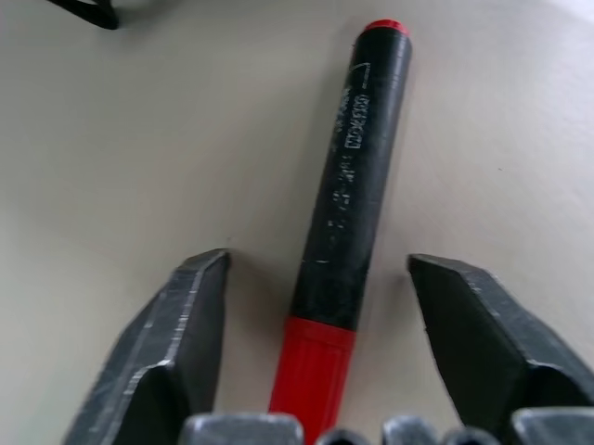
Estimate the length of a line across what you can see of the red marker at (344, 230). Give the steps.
Physical span ≈ 1.7 cm
Edge pixels: (310, 224), (375, 237)
Span in pixels = √((375 - 310)² + (237 - 224)²) = 66 px
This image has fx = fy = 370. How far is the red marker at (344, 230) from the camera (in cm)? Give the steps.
Distance = focal length · physical span / span in pixels = 370 · 1.7 / 66 = 9.5 cm
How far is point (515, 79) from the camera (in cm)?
11.7
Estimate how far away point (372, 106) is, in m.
0.101
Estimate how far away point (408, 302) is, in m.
0.103
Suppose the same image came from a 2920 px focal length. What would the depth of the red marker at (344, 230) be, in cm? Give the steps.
Distance = focal length · physical span / span in pixels = 2920 · 1.7 / 66 = 75.2 cm
